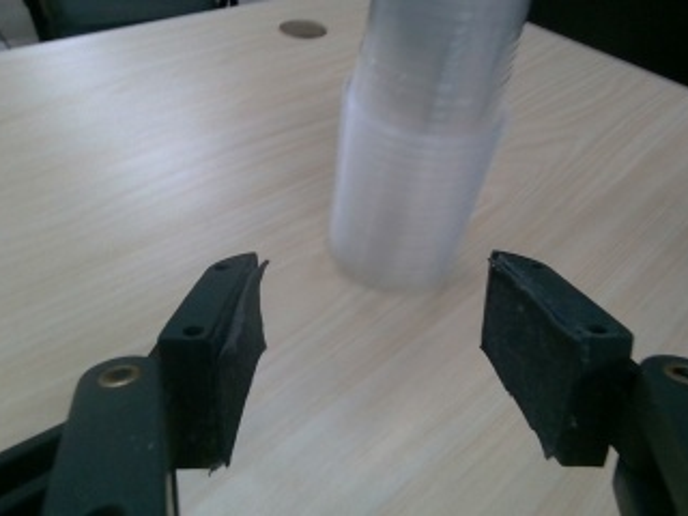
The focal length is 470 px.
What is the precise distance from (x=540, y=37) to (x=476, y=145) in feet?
1.405

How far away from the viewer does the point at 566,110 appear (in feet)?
1.345

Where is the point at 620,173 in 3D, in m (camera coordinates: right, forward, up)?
(0.205, 0.351, 0.063)

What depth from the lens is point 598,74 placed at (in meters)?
0.473

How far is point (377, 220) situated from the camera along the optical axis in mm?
216

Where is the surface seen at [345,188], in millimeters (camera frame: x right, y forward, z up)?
(0, 220, 33)

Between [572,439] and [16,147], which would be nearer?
[572,439]

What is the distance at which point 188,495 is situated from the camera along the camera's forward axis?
0.169m

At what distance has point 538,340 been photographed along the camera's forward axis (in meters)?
0.081

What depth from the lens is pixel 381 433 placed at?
194 mm

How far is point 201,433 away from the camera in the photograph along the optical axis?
2.95 inches

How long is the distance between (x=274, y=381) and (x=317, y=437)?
1.22 inches

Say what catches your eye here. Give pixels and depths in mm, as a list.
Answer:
- small dark disc (302, 29): 477 mm

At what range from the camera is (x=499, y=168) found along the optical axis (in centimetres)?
33.6

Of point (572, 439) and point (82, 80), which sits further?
point (82, 80)

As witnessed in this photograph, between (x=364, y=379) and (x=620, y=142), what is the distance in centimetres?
31.2

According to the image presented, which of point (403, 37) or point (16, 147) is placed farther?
point (16, 147)

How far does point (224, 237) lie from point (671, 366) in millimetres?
225
